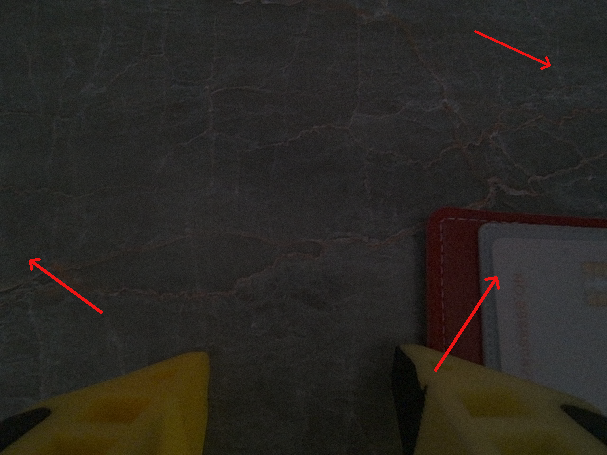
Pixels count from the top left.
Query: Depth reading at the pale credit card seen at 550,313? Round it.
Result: About 9 cm.
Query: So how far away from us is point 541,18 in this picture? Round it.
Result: About 12 cm.
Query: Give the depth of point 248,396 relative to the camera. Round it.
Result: About 10 cm.
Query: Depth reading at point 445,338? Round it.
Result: About 9 cm.
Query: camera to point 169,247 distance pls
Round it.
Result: About 10 cm.
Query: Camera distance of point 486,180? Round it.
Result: About 11 cm.
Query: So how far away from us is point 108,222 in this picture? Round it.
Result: About 10 cm.
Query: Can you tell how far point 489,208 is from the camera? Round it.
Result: About 11 cm.
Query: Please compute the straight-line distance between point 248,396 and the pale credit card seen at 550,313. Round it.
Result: About 8 cm.
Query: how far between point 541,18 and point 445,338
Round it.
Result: About 11 cm.
